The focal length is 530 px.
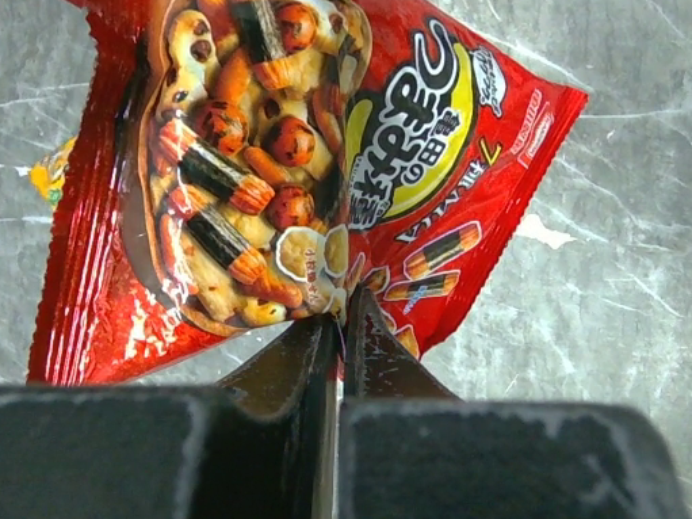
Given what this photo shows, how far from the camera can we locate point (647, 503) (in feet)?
0.096

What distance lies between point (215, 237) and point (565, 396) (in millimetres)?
317

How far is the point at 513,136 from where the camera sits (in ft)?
0.472

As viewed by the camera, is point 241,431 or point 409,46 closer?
point 241,431

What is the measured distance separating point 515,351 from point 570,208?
102 mm

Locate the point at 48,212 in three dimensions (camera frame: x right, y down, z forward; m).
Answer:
(-0.246, -0.039, 0.445)

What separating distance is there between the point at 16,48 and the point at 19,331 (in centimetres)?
23.7

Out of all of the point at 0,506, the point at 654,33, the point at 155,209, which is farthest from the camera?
the point at 654,33

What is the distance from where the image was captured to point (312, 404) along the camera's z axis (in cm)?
7.5

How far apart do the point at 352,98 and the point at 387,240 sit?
4.2 cm

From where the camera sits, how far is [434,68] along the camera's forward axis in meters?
0.119

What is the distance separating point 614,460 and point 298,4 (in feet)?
0.287

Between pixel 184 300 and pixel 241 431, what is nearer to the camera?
pixel 241 431

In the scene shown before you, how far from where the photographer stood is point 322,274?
0.103m

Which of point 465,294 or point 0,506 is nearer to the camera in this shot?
point 0,506

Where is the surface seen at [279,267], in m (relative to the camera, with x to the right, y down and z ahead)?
(-0.012, 0.001, 0.099)

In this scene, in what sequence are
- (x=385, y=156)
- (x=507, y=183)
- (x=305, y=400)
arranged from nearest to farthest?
(x=305, y=400) < (x=385, y=156) < (x=507, y=183)

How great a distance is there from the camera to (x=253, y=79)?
0.092 meters

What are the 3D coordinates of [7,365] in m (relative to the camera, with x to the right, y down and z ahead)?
(-0.289, 0.090, 0.467)

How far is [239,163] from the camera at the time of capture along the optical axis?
3.72 inches

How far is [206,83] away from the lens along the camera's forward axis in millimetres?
92

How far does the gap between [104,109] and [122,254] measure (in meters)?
0.026

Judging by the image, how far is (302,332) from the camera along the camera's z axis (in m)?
0.107
